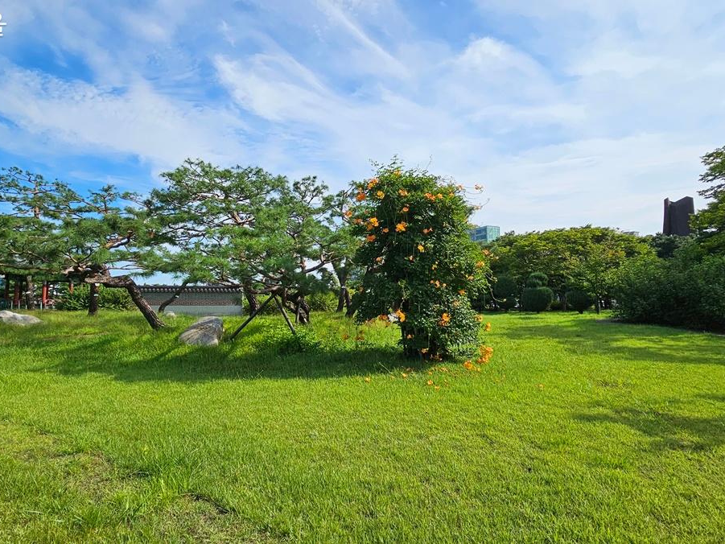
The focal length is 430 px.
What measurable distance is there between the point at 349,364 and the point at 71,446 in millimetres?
3546

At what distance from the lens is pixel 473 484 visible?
88.7 inches

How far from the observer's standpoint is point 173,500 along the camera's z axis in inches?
81.0

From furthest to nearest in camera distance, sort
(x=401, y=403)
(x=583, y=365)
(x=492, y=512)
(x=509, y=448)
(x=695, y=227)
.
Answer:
(x=695, y=227)
(x=583, y=365)
(x=401, y=403)
(x=509, y=448)
(x=492, y=512)

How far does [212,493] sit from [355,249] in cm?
569

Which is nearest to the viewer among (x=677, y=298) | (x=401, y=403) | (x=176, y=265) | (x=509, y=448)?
(x=509, y=448)

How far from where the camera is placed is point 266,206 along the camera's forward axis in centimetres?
1012

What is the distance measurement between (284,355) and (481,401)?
3.57 meters

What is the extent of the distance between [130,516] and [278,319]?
7088mm

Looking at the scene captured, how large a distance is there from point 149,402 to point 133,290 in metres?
5.36

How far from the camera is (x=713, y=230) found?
49.8 ft

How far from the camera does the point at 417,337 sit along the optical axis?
5.69 metres

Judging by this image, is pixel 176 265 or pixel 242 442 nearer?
pixel 242 442

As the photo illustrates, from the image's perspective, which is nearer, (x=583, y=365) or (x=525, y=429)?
(x=525, y=429)

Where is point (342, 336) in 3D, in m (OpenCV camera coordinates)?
(-0.37, 1.13, 7.51)

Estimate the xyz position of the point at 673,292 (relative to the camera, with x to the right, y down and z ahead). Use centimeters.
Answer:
(771, 51, 1127)

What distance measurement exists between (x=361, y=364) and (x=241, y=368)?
167 cm

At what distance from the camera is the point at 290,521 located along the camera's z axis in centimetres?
189

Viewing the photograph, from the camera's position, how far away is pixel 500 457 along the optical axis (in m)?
2.61

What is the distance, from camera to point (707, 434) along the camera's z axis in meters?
3.06

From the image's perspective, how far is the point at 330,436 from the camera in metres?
2.98

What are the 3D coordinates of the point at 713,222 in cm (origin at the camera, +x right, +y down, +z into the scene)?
(1076, -153, 1405)

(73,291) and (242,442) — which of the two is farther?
(73,291)
